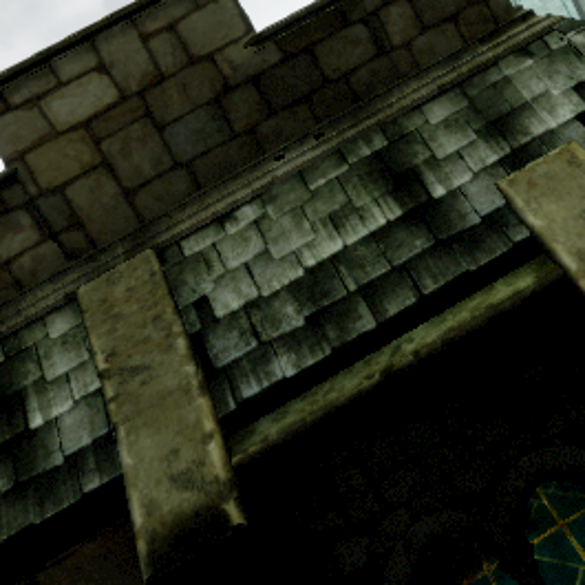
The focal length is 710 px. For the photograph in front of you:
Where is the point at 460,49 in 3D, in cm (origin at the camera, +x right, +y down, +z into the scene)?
(166, -239, 652)

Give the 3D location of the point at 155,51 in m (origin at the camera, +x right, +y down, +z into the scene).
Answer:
(-1.29, -2.29, 6.44)

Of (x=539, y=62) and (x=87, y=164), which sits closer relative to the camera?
(x=539, y=62)

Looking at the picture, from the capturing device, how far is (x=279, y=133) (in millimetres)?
6738

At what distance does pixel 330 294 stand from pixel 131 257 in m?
1.95

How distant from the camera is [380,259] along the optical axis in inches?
243

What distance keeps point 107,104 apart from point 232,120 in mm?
1185

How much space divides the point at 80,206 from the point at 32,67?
1379mm

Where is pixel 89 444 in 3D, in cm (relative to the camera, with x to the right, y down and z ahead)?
(-165, 116, 642)

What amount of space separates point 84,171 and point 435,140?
3.33 meters

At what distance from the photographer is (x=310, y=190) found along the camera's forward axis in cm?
654

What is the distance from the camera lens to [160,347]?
6.44 meters

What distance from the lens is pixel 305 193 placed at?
6.54 meters

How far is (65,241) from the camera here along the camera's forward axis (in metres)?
6.95

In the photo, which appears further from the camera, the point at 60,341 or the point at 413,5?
the point at 60,341

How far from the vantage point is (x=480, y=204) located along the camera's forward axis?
6053 millimetres

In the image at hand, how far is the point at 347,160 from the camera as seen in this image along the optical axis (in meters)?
6.52

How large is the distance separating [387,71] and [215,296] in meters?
2.68

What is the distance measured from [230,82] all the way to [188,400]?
286 centimetres

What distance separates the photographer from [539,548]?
31.6 ft

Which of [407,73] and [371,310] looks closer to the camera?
[371,310]
